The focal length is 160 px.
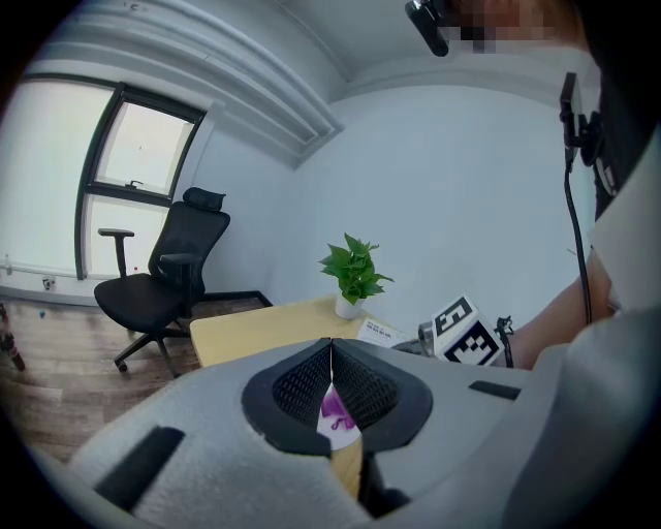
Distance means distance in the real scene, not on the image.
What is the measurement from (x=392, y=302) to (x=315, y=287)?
25.63 inches

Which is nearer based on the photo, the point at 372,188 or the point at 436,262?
the point at 436,262

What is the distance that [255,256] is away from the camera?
160.8cm

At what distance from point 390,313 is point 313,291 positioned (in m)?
0.67

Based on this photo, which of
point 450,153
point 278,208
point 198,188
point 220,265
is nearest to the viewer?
point 450,153

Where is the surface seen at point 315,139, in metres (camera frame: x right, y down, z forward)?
(-0.167, -1.347, 1.448)

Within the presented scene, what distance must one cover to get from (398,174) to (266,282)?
5.576 ft

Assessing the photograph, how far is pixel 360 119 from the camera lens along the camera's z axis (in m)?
1.12

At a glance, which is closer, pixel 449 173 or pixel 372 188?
pixel 449 173

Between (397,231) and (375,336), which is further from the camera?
(397,231)

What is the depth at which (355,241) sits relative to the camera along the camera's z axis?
18.80 inches

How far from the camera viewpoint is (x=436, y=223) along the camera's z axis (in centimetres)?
80.0

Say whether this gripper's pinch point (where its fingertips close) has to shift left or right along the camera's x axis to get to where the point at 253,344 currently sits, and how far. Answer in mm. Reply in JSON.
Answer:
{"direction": "left", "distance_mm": 176}

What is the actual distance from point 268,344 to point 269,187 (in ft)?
5.17

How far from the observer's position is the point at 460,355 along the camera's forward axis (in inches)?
4.66

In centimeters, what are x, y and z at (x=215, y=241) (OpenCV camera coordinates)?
(-78.5, -14.6, 91.6)

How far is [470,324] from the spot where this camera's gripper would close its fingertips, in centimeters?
13.2

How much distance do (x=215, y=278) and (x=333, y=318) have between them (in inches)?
56.03

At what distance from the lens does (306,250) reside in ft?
4.61

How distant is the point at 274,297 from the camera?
1.67m

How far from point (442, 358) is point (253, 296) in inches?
76.29

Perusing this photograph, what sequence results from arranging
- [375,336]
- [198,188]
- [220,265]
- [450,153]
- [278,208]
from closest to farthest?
[375,336], [450,153], [198,188], [220,265], [278,208]

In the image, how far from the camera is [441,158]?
2.502ft

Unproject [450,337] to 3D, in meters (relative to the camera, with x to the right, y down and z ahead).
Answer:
(0.122, 0.076, 0.127)

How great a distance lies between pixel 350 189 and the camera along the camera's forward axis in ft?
3.81

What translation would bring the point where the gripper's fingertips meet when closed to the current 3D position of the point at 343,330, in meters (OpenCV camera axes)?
(0.032, 0.162, 0.363)

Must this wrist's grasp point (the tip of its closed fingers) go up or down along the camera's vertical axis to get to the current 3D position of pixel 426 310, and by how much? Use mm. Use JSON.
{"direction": "down", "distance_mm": 228}
